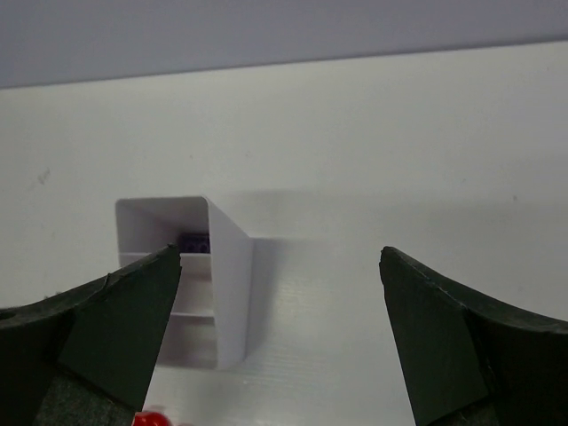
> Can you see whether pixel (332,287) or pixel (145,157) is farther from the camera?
Pixel (145,157).
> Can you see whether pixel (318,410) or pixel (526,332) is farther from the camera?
Pixel (318,410).
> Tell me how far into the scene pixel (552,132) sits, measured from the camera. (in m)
0.385 meters.
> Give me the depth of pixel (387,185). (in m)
0.406 meters.
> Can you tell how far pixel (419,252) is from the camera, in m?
0.374 meters.
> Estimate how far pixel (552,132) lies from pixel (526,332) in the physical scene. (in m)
0.425 meters.
